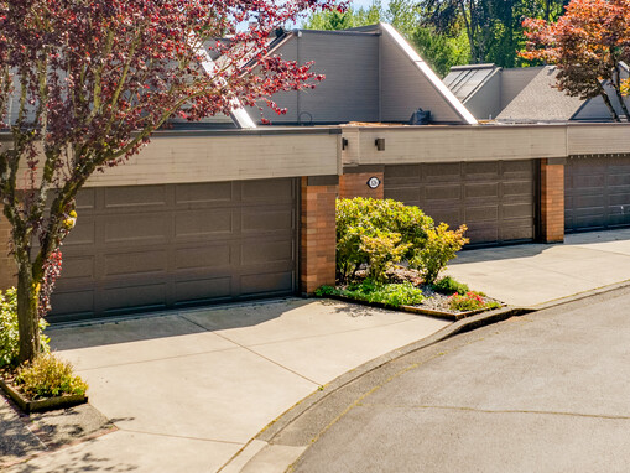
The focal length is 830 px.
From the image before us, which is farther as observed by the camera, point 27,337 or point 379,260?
point 379,260

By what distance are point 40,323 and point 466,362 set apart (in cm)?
591

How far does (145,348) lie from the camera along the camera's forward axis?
12.4 m

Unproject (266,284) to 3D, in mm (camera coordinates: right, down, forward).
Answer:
(-927, 892, 15877)

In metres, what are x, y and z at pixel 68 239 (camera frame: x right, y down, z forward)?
(-4.05, 0.04, 13.58)

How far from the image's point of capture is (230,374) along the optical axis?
444 inches

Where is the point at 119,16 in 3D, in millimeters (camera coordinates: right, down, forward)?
(-2103, -2360, 8758)

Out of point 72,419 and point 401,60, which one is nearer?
point 72,419

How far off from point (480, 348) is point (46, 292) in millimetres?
6462

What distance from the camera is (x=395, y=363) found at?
12.2 metres

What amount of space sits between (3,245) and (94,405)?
412cm

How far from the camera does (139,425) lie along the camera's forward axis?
9.37 metres

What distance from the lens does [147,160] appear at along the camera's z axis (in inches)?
538

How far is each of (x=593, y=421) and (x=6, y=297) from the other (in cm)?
777

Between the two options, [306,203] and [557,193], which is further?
[557,193]

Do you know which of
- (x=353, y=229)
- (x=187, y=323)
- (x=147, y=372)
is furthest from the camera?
(x=353, y=229)

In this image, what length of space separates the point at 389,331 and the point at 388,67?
15.0 m

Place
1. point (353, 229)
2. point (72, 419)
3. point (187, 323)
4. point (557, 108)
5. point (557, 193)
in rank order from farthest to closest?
1. point (557, 108)
2. point (557, 193)
3. point (353, 229)
4. point (187, 323)
5. point (72, 419)

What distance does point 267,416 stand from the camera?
32.2ft

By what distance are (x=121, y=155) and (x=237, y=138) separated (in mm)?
4397

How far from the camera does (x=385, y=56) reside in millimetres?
27110

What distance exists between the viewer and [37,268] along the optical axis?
10352 millimetres

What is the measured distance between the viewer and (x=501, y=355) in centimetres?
1246
